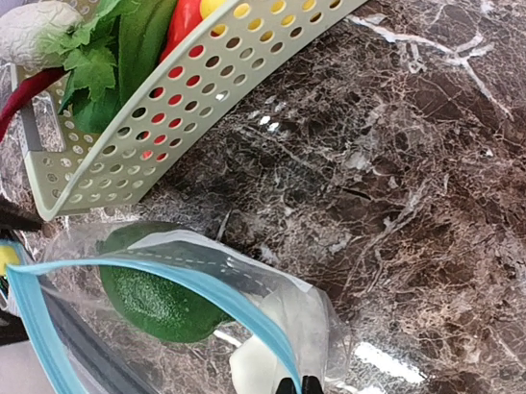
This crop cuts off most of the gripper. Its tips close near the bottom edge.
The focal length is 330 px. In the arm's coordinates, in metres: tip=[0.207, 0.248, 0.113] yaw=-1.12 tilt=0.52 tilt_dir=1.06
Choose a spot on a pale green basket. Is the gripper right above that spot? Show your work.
Pale green basket: at (108, 169)
Where the gripper would land: (354, 306)
Offset right in the picture: about -0.136 m
Offset up in the picture: about 0.082 m
Picture right, in the arm's axes = (cos(yaw), sin(yaw)) = (cos(-1.12), sin(-1.12)) = (0.436, -0.900)
Picture up, in the arm's axes = (-sin(yaw), cos(yaw)) = (0.900, 0.436)
Move = offset right * picture right + offset up * picture up = -0.136 * (0.436, -0.900) + 0.082 * (0.900, 0.436) = (0.015, 0.158) m
Target = tip + move = (0.207, 0.248) + (0.015, 0.158) = (0.222, 0.406) m
Length of the move = sqrt(0.015^2 + 0.158^2) = 0.159 m
Lined up (within 0.02 m)? 0.159 >= 0.02, so no
